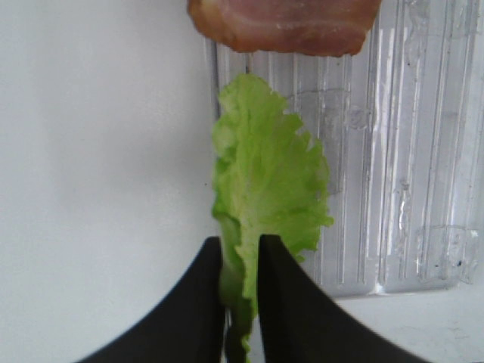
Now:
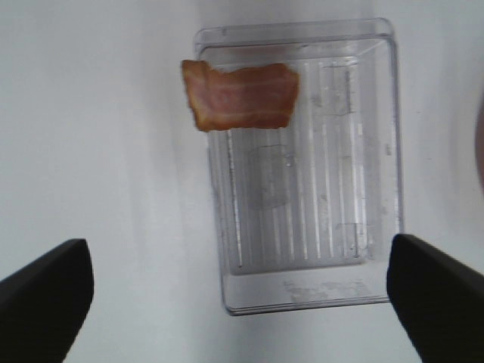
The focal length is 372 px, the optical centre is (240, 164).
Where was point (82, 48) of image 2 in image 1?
out of view
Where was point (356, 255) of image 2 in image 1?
[443, 276]
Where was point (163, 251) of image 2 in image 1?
[126, 265]
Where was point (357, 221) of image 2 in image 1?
[452, 220]
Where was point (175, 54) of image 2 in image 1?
out of view
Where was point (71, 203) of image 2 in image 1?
out of view
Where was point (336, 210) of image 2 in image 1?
[421, 205]
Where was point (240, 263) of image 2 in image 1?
hidden
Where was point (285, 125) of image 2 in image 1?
[355, 51]
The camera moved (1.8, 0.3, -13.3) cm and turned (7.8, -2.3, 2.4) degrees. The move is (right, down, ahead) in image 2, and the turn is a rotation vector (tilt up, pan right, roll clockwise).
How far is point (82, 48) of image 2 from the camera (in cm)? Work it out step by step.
Match in image 1: out of view, so can't triangulate
Depth ≈ 28.1 cm
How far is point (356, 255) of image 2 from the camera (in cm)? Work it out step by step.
Match in image 1: (443, 276)
Lens distortion: small
Corrected for the turn = (443, 276) rotated by (-7.8, 2.3, -2.4) degrees = (480, 328)
Shift in x = 480 − 356 = 124 px
Pixels from centre = 480 − 240 = 240 px
Depth = (focal length × move right − pixels from centre × move ahead) / shift = (372 × 1.8 − 240 × (-13.3)) / 124 = (669.6 − (-3192)) / 124 = 3861.6 / 124 = 31.1 cm
